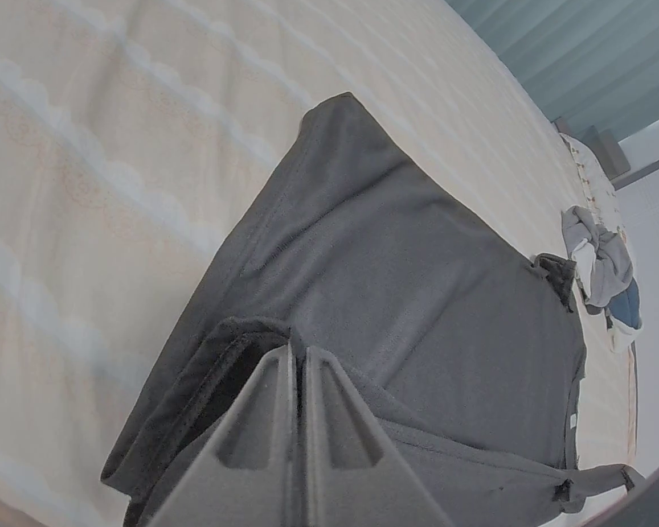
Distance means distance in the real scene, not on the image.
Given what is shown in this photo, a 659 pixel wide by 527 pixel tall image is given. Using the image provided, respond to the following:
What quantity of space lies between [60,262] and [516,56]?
1728mm

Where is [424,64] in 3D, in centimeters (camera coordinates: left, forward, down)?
(-16.0, 39.2, -30.6)

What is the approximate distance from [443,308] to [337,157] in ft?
0.487

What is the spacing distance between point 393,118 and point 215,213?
0.739 feet

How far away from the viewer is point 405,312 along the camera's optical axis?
8.42 inches

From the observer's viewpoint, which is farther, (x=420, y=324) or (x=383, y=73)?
(x=383, y=73)

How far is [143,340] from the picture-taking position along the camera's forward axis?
0.396 feet

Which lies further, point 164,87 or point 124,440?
point 164,87

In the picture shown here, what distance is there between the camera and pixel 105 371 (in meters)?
0.107

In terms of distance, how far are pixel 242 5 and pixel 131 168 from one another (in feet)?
0.692

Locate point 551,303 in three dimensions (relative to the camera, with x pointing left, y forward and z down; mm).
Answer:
(-330, 393, 72)

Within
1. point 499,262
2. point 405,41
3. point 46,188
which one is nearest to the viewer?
point 46,188

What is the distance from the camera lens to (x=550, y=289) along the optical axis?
1.329 ft

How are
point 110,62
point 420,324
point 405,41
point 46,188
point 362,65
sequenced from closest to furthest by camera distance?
point 46,188 < point 110,62 < point 420,324 < point 362,65 < point 405,41

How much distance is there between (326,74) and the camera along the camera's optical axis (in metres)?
0.245

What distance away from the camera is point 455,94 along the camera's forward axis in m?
0.422

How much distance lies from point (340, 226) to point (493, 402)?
0.696ft

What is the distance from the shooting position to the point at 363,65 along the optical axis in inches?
11.26

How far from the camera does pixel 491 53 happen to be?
2.659ft

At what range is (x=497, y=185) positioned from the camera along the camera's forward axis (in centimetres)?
40.1

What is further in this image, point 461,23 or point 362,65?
point 461,23

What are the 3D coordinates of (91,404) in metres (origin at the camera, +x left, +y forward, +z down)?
(0.098, 0.100, 0.066)

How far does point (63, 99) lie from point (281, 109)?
0.151 meters
